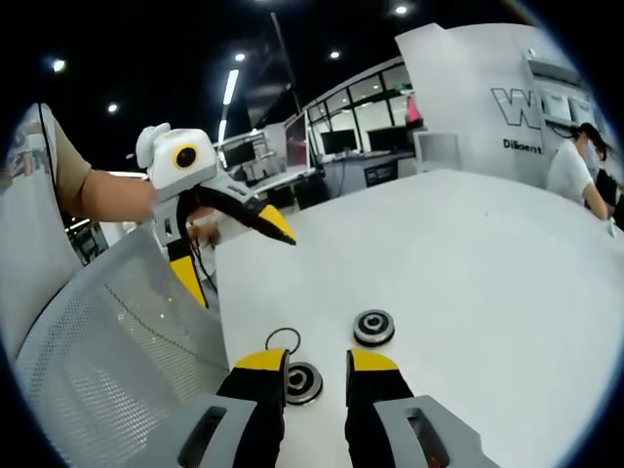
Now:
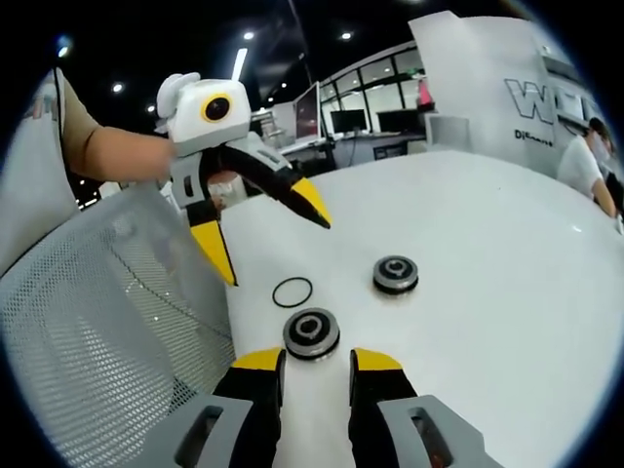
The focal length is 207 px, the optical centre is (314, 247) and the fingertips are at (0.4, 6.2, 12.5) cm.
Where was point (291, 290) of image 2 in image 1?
[281, 340]
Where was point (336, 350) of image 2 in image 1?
[321, 395]
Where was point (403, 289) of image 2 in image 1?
[382, 341]
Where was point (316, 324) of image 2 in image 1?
[301, 377]
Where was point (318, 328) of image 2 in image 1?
[303, 380]
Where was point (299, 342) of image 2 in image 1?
[289, 392]
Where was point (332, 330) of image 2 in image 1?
[316, 380]
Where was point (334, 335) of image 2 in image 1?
[318, 385]
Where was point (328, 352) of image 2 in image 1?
[314, 398]
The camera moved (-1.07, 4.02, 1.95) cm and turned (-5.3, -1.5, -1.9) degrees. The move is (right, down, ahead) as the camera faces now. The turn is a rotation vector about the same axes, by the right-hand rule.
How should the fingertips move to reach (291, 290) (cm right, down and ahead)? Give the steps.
Same point in image 1: (281, 340)
Lens distortion: too large to triangulate
Estimated depth ≈ 21.0 cm
Right of the camera = (x − centre x) × depth ÷ focal length = (291 − 314) × 21.0 ÷ 207 = -2.3 cm
Down from the camera = (y − centre y) × depth ÷ focal length = (290 − 247) × 21.0 ÷ 207 = 4.4 cm
Offset = (right, down, depth) − fingertips = (-2.3, 4.4, 21.0) − (0.4, 6.2, 12.5) = (-2.7, -1.8, 8.5) cm
Between the fingers? no
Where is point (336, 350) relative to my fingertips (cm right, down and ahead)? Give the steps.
Same point in image 1: (321, 395)
Lens distortion: too large to triangulate
Estimated depth ≈ 14.0 cm
Right of the camera ≈ 1.7 cm
Down from the camera ≈ 7.7 cm
Offset = (right, down, depth) − fingertips = (1.7, 7.7, 14.0) − (0.4, 6.2, 12.5) = (1.3, 1.5, 1.5) cm
Between the fingers? maybe
